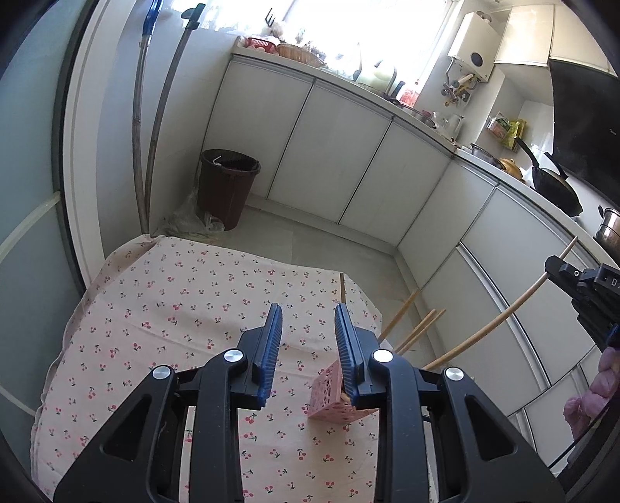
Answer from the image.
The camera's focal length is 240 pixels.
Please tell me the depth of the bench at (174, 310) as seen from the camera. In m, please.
Around 0.345 metres.
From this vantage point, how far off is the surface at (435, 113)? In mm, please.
1207 millimetres from the camera.
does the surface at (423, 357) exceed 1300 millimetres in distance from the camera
no
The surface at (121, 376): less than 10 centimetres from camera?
no
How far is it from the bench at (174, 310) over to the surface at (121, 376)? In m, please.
0.151 metres or so.
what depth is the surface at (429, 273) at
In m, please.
I'd say 1.039 metres.
